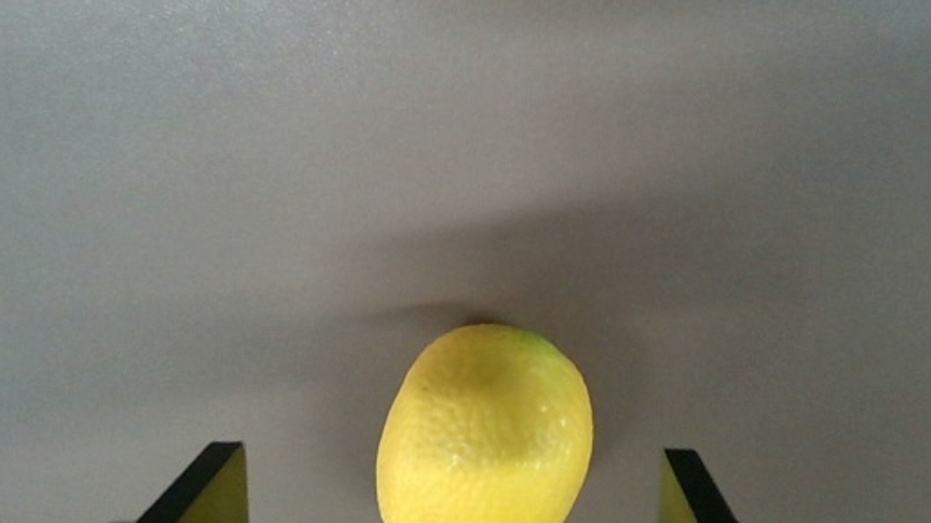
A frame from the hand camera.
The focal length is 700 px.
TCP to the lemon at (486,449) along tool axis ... 2.1 cm
